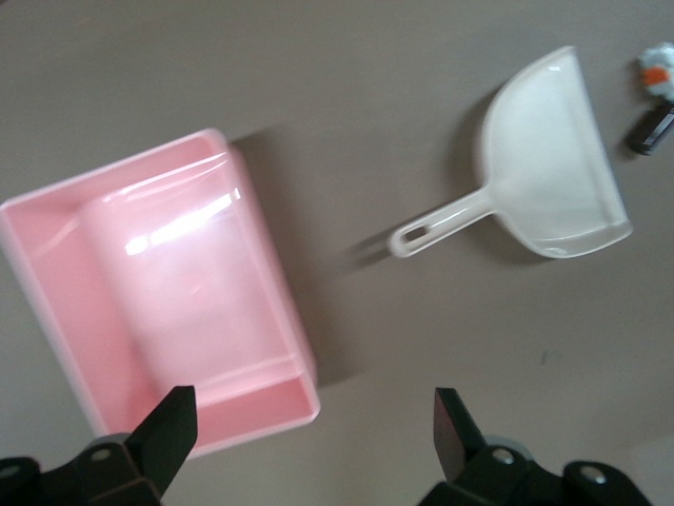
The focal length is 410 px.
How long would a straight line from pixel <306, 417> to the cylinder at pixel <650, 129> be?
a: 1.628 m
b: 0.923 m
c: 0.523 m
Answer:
c: 0.523 m
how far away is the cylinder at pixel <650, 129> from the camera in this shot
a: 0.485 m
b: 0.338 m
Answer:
a: 0.485 m
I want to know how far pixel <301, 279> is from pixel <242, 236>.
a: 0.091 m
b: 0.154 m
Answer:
a: 0.091 m
